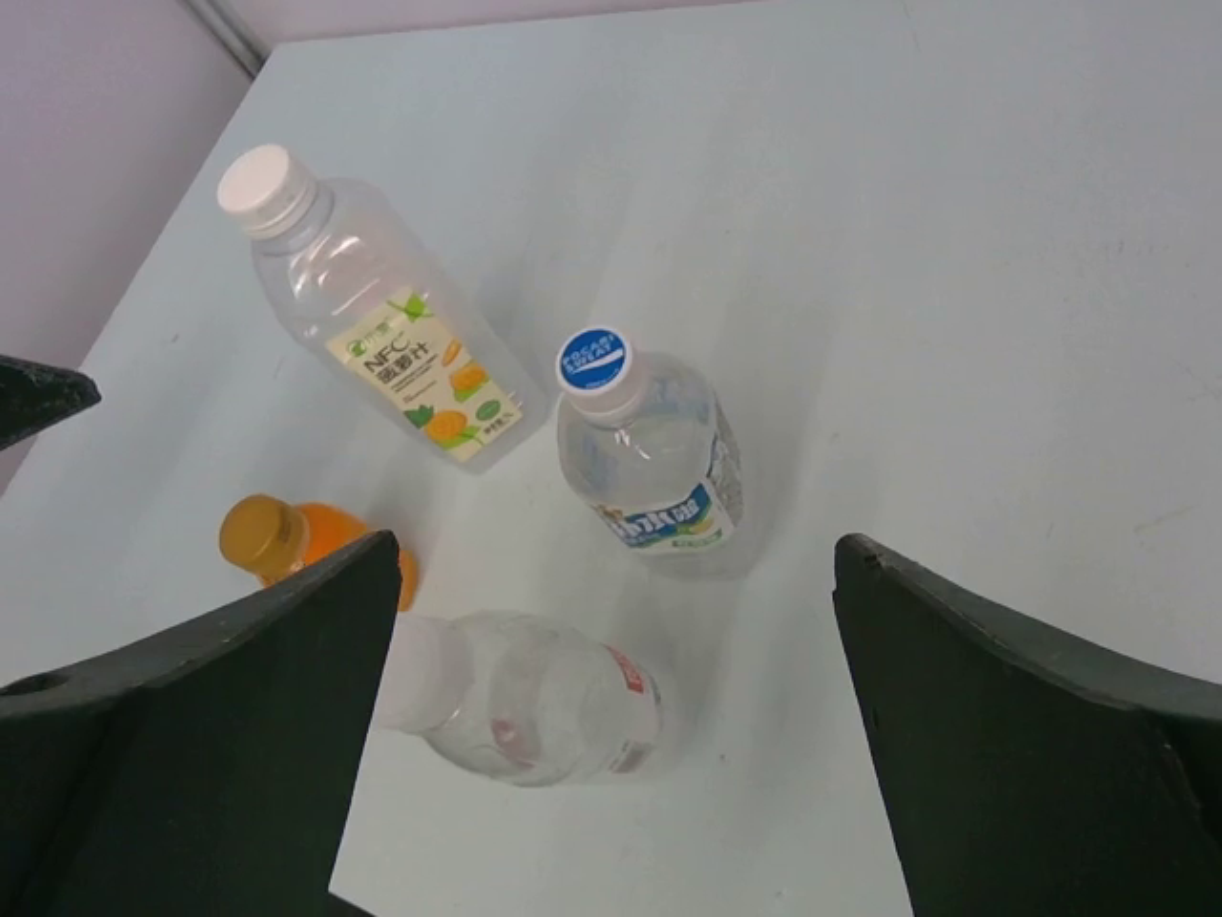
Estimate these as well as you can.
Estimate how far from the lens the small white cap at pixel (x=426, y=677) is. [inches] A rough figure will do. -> roughly 8 in
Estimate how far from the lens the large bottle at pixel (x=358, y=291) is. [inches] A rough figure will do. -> roughly 14 in
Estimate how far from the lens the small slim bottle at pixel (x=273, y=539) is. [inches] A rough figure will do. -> roughly 15 in
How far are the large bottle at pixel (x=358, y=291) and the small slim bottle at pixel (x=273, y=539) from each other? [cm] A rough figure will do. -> roughly 14 cm
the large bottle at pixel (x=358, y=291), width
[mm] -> roughly 74 mm
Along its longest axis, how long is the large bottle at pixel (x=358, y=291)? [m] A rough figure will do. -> roughly 0.22 m
